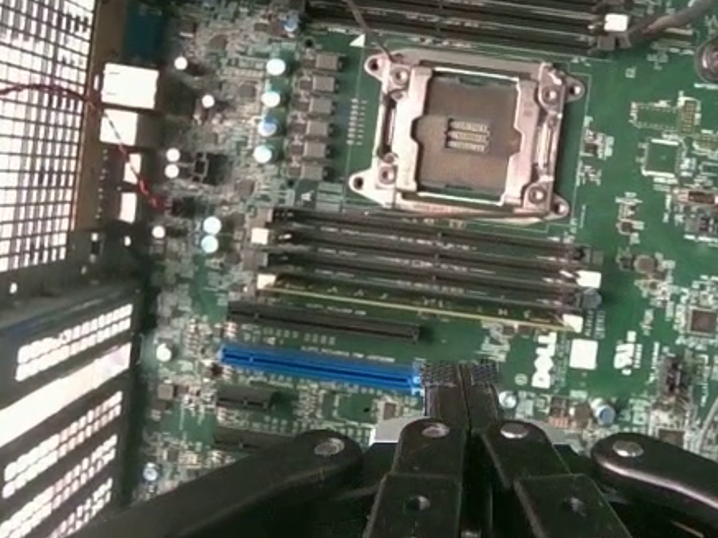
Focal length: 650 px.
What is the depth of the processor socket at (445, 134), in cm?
30.2
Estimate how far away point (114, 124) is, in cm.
28.1
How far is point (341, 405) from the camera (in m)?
0.308
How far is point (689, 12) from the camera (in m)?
0.261
